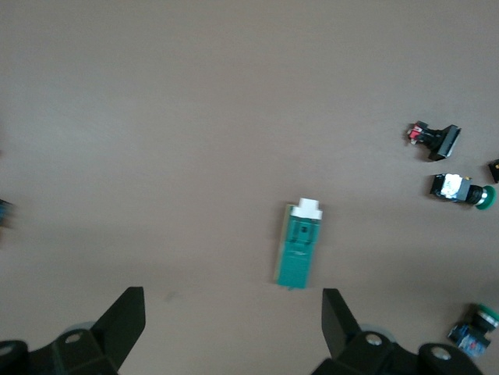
Horizontally, the load switch seen at x=299, y=245 is offset from the gripper to the right.
